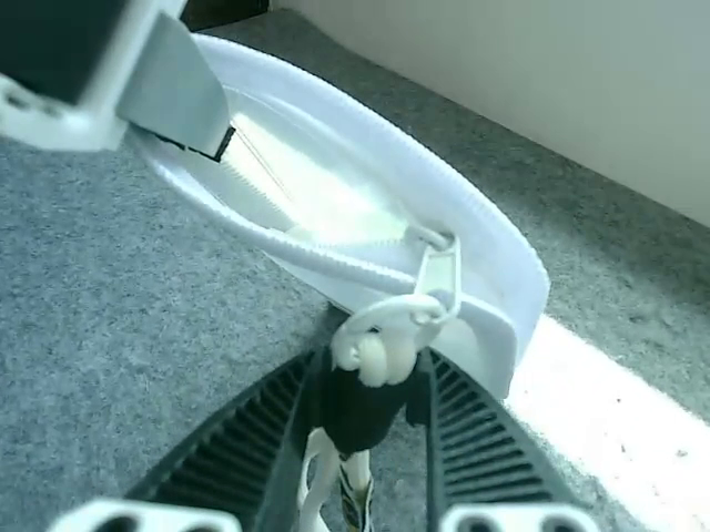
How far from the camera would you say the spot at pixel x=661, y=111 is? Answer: Approx. 39 cm.
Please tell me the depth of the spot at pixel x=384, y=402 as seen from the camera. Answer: Approx. 12 cm.
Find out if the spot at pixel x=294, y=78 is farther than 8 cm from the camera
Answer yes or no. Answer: Yes.
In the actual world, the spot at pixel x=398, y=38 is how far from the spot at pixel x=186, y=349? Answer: Approx. 41 cm.
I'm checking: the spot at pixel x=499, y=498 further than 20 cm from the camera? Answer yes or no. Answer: No.
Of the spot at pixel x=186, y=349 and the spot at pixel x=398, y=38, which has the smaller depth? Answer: The spot at pixel x=186, y=349.
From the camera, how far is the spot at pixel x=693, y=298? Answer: Approx. 34 cm.
